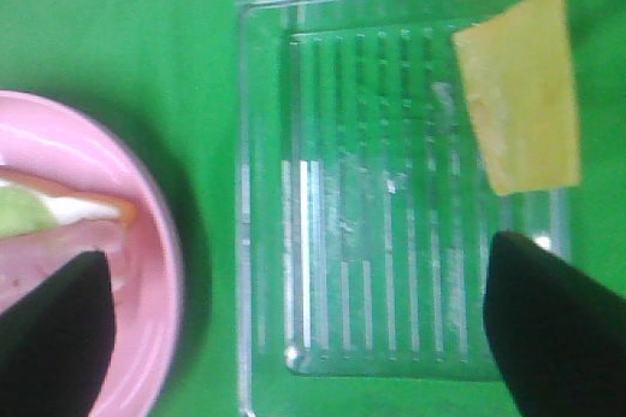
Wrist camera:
**How far should I advance the hand so its fingertips are level with the plate at (29, 133) in centimetres?**
21.3 cm.

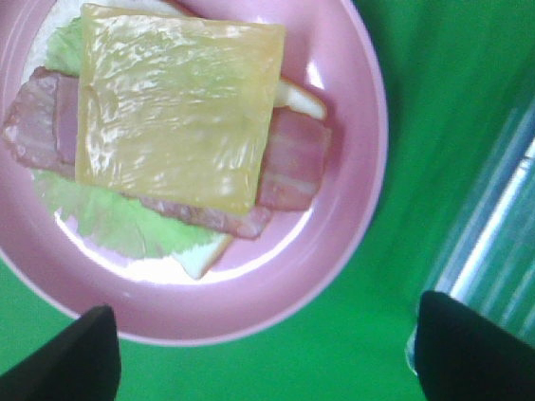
**How far should I advance the hand so its fingertips are level with the plate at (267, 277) in centimetres?**
11.4 cm.

